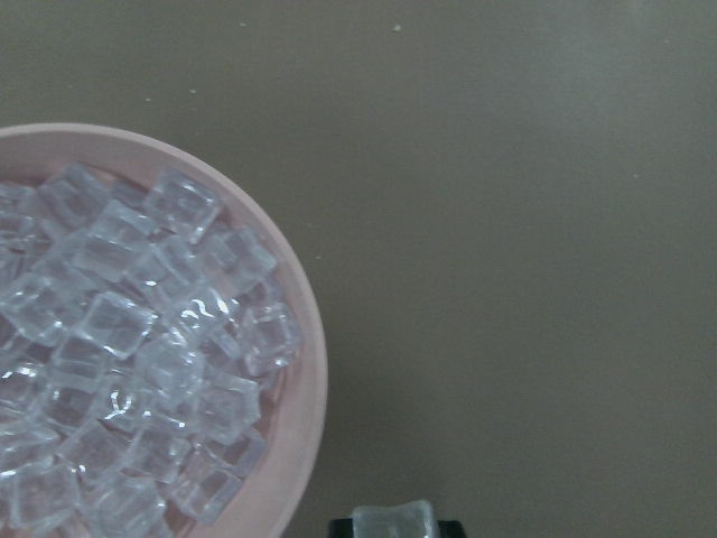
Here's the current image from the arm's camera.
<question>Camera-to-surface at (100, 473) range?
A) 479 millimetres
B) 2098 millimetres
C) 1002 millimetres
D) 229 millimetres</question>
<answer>D</answer>
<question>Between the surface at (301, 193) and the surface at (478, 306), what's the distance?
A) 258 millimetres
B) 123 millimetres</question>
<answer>B</answer>
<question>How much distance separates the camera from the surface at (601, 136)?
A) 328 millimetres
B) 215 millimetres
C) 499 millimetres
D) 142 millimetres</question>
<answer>A</answer>
